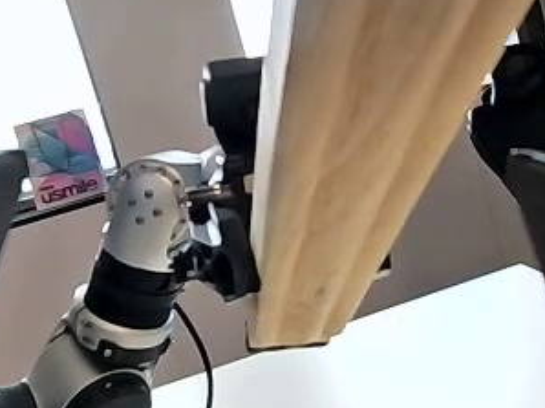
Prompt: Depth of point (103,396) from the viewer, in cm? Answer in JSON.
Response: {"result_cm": 38.8}

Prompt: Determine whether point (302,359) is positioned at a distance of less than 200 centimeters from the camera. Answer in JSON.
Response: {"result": true}

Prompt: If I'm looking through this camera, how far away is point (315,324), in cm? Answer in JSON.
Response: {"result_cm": 20.3}

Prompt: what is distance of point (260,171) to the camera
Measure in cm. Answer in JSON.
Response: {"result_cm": 13.0}

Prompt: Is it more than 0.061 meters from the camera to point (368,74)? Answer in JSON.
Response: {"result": true}

